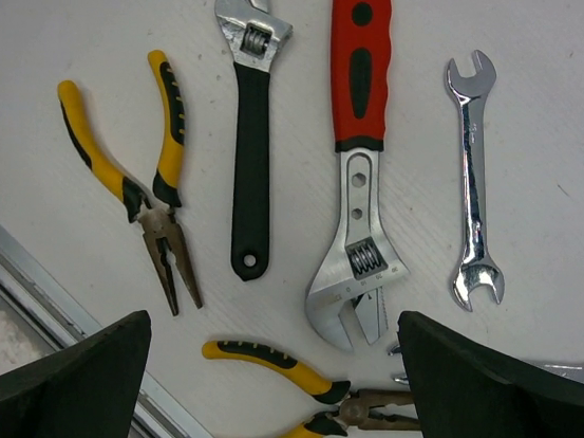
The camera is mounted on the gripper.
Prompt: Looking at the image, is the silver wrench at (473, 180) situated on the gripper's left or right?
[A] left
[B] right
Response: B

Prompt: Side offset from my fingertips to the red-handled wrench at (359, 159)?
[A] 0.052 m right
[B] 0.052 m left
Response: A

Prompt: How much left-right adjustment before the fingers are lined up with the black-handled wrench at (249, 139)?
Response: 0.014 m left

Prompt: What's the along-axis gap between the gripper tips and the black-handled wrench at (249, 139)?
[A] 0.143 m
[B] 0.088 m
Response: A

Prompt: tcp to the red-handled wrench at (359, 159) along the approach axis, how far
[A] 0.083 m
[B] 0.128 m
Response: B

